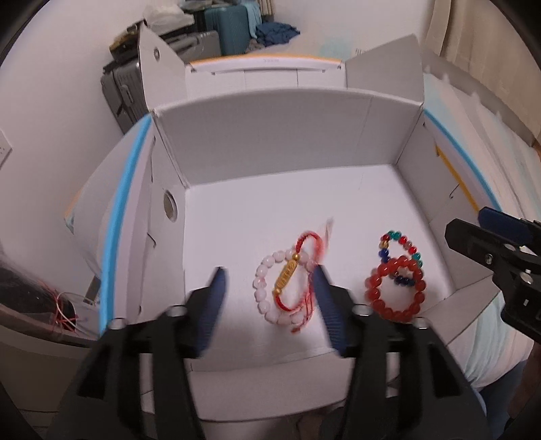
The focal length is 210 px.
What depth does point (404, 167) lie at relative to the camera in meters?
0.272

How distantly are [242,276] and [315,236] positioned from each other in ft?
0.302

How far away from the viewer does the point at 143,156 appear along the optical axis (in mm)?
145

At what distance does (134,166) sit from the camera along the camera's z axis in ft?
0.427

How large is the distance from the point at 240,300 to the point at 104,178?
1.125ft

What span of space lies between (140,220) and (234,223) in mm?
120

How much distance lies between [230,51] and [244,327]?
1.001 metres

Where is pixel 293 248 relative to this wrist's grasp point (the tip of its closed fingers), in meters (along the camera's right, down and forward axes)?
(0.026, -0.007, 0.092)

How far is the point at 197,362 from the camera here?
16.2 cm

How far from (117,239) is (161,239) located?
0.070 meters

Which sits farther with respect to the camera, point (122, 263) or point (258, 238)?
point (258, 238)

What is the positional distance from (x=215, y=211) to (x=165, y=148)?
0.096m

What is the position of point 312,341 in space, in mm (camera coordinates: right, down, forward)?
(42, 115, 174)

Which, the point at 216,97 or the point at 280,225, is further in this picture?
the point at 280,225

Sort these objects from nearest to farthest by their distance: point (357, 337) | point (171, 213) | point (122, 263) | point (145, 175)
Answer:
1. point (357, 337)
2. point (122, 263)
3. point (145, 175)
4. point (171, 213)

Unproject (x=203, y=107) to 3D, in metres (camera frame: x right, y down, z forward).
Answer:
(-0.064, -0.113, 0.174)

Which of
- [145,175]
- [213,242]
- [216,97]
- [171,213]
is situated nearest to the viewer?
[145,175]

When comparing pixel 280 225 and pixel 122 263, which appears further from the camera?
pixel 280 225

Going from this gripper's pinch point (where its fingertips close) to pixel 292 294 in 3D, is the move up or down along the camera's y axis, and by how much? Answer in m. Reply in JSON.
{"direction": "down", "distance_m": 0.036}

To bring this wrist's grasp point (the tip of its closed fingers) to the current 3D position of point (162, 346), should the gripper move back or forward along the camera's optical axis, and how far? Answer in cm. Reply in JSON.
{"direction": "back", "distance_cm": 7.7}

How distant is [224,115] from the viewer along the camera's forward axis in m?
0.188

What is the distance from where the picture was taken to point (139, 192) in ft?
0.438

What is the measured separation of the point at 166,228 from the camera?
0.185m

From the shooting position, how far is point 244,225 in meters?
0.236

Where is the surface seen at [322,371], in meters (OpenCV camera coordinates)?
(0.051, 0.142, 0.156)

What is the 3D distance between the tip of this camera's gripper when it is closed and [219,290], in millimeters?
40

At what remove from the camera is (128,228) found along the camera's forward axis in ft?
0.375
